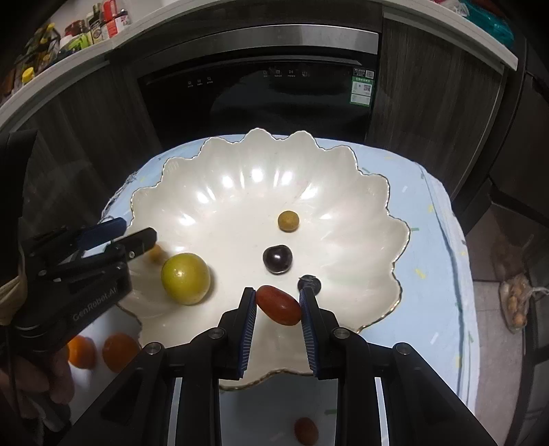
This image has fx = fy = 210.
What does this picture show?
A black gripper holds a small reddish oval fruit over a white scalloped bowl with a few other round fruits in it, on a table in a kitchen.
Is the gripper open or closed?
It is closed around a small object.
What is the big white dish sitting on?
A light blue tablecloth
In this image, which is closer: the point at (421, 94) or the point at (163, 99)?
point at (421, 94)
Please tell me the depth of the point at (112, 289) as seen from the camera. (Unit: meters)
0.085
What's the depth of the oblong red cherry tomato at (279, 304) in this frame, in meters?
0.107
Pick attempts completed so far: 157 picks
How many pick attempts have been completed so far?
157 picks
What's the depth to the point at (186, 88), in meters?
0.380
